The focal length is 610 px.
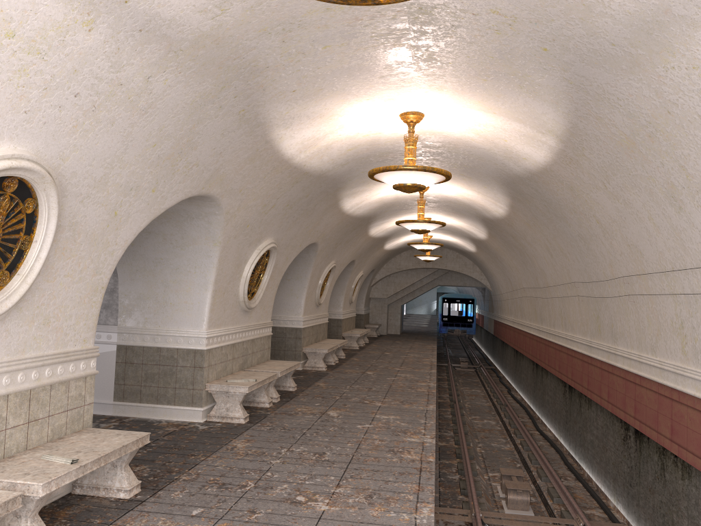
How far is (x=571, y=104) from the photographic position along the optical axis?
18.0 ft

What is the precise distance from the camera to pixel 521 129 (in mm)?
6867

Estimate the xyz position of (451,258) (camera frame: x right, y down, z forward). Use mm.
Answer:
(4356, -192, 26187)

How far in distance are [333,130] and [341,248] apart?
823 centimetres

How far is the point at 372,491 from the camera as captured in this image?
18.4 ft

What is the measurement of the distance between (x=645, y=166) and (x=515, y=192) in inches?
178

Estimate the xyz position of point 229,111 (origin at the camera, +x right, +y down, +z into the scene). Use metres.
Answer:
(-1.12, -1.41, 5.65)

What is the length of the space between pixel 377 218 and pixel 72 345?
1052 centimetres

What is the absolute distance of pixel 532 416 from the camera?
594 inches

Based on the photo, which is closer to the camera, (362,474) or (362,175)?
(362,474)

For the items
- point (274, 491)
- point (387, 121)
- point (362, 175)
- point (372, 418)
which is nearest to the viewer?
point (274, 491)

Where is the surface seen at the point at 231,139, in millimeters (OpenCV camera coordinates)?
(-1211, -1260, 6188)

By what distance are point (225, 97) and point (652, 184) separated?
155 inches

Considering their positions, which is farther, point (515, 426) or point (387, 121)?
point (515, 426)

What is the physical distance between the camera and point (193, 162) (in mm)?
5982

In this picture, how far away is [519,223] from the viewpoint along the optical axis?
38.6 feet

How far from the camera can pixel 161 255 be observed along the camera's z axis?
322 inches

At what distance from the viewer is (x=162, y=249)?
8.13 metres

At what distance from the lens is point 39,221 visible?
14.4 feet

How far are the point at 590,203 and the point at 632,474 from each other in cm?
361

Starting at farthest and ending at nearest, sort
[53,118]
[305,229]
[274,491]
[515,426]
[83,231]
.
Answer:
[515,426], [305,229], [274,491], [83,231], [53,118]

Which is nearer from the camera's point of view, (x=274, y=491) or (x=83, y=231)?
(x=83, y=231)

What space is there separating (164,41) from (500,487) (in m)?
8.20
